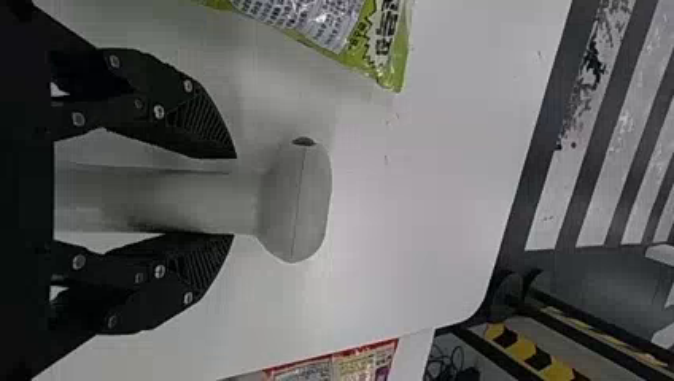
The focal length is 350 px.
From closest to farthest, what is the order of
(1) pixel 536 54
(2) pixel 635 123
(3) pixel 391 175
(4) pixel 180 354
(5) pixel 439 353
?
(4) pixel 180 354 < (3) pixel 391 175 < (1) pixel 536 54 < (5) pixel 439 353 < (2) pixel 635 123

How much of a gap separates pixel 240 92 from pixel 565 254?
281.5 centimetres

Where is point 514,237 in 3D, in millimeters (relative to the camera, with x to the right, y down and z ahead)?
(984, 278, 1971)

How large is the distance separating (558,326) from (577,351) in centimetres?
30.8

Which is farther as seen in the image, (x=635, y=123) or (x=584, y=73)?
(x=635, y=123)

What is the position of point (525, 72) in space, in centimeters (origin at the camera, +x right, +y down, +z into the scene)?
(19.4, -12.4, 36.3)

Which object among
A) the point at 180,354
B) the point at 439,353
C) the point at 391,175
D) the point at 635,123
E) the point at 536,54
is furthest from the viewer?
the point at 635,123

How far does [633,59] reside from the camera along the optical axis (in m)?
2.242

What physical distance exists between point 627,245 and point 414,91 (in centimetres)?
392.2

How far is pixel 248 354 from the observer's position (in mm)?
260

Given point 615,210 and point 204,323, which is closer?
point 204,323

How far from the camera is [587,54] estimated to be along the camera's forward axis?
190.6cm

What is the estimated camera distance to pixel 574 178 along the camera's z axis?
220.8 centimetres

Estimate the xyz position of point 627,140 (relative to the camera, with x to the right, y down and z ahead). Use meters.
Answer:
(2.103, -0.360, 2.528)

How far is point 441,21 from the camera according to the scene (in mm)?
282

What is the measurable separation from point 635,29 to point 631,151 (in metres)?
0.953

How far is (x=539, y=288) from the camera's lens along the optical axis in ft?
7.531

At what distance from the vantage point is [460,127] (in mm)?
328

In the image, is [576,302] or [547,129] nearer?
[547,129]

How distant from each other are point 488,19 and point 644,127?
3.232 metres

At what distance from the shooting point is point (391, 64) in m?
0.233

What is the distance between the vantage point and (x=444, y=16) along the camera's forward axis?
0.283 meters

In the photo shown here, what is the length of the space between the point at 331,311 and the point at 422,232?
0.374 feet
